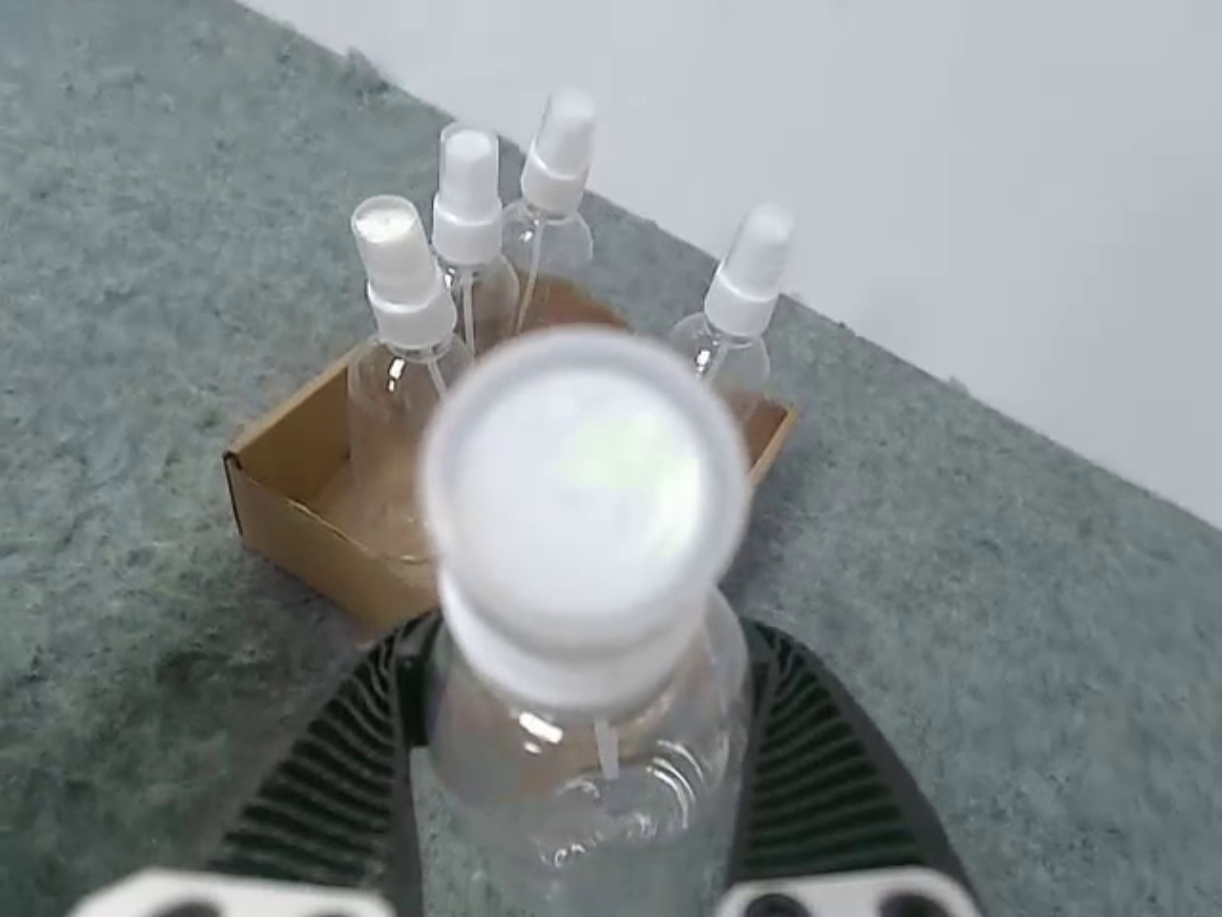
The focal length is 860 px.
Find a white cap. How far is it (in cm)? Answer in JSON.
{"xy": [409, 297], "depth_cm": 23.7}
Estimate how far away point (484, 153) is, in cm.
26.3
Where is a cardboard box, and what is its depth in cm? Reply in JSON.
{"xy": [287, 467], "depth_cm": 31.3}
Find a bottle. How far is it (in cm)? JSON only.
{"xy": [583, 478], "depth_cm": 7.0}
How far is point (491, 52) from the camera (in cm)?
49.4
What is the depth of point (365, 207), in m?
0.226
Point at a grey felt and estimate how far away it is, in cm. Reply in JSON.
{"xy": [1012, 602], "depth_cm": 38.2}
